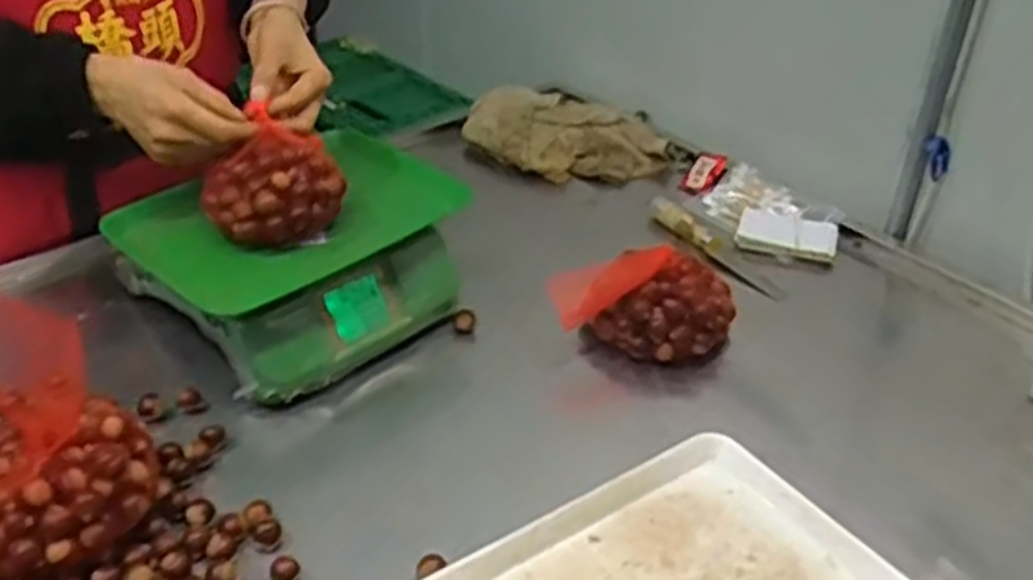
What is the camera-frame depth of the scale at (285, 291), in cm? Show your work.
Edges: (138, 294), (460, 180)
Real span across the line of sight ≈ 33.4 cm
Apparent span = √((460 - 138)² + (294 - 180)²) = 342 px
Focal length ≈ 980 px
Distance = focal length × real span / apparent span = 980 × 33.4 / 342 = 95.7 cm
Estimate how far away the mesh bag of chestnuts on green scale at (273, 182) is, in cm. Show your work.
Edges: (218, 160), (327, 228)
Real span across the line of sight ≈ 12.0 cm
Apparent span = √((327 - 218)² + (228 - 160)²) = 128 px
Distance = focal length × real span / apparent span = 980 × 12.0 / 128 = 91.9 cm
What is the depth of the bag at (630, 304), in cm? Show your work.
Edges: (552, 279), (720, 350)
Real span across the line of sight ≈ 18.0 cm
Apparent span = √((720 - 552)² + (350 - 279)²) = 182 px
Distance = focal length × real span / apparent span = 980 × 18.0 / 182 = 96.9 cm
